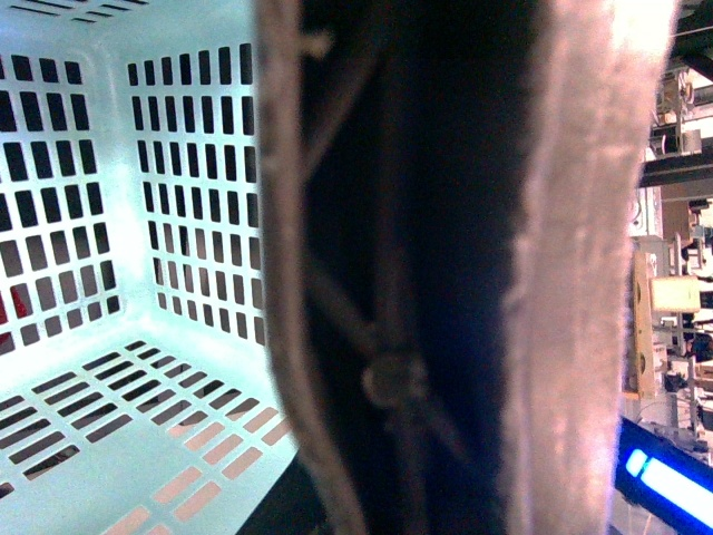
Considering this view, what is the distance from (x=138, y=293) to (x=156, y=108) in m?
0.13

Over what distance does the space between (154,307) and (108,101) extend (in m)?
0.14

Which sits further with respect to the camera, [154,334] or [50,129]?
[154,334]

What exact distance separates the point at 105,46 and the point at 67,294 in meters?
0.16

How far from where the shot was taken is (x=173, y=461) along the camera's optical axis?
235 millimetres

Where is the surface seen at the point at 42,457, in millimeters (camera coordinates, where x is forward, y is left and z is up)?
(232, 165, -97)

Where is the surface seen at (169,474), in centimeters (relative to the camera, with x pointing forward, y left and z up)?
(22.8, 9.6, -10.4)

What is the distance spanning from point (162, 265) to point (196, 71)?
13.6 cm

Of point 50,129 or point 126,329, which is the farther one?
point 126,329

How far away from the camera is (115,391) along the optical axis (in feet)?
0.90

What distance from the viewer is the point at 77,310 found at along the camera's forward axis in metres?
0.30

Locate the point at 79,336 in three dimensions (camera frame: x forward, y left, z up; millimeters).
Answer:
(301, 188, -43)

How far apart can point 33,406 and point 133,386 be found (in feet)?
0.18

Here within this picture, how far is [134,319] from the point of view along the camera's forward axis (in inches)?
12.88

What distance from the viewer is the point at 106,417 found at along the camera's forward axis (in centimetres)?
25.7

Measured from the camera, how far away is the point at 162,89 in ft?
0.86

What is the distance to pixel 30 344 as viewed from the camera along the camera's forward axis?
0.28m

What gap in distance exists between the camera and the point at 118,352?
0.31 m

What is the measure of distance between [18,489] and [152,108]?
219 mm

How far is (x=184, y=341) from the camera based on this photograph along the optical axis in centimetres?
31.9
